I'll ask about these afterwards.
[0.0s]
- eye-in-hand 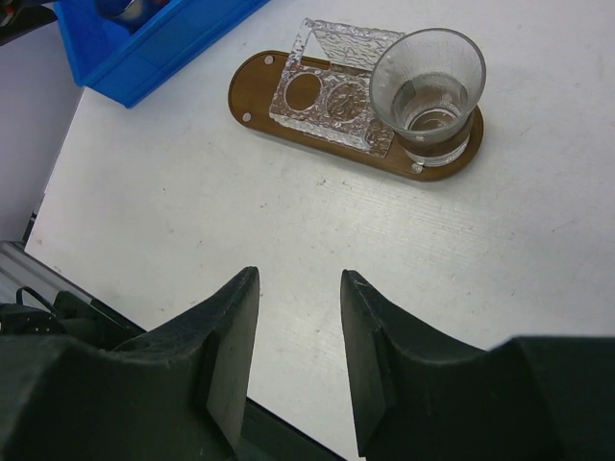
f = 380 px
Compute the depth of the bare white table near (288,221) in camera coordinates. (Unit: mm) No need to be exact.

453

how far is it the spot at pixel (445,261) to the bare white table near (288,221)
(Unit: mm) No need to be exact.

182

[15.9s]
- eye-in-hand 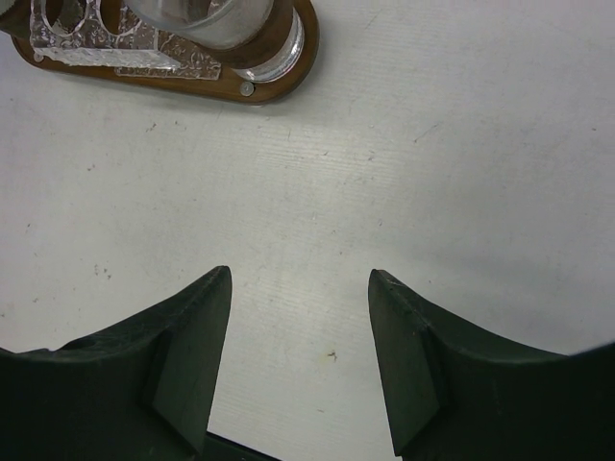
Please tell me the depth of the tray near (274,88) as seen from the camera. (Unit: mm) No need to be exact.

291

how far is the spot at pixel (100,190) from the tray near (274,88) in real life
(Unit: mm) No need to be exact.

206

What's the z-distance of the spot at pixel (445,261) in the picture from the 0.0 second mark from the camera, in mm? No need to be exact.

380

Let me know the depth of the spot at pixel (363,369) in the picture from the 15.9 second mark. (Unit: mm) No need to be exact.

307

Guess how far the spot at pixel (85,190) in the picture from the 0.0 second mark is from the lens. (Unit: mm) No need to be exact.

599

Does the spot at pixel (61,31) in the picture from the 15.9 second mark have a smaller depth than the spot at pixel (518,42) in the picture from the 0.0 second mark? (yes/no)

yes

